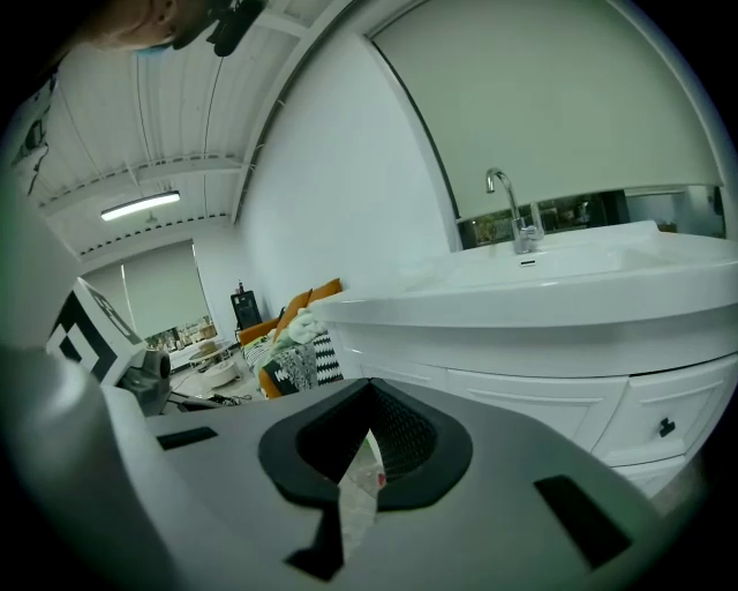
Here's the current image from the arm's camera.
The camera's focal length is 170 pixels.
What's the camera's distance to pixel [266, 264]? Close to 2376 mm.
What depth does the camera see pixel [269, 342] at? Roughly 1578 mm from the viewpoint.
Is pixel [351, 454] in front of pixel [475, 296], as seen from the camera? yes
Which one is closer to the lens, pixel [424, 187] or pixel [249, 378], in this image? Pixel [424, 187], by the look of it.
How much distance separates the camera from pixel [351, 162]? Roughly 841 mm from the viewpoint.
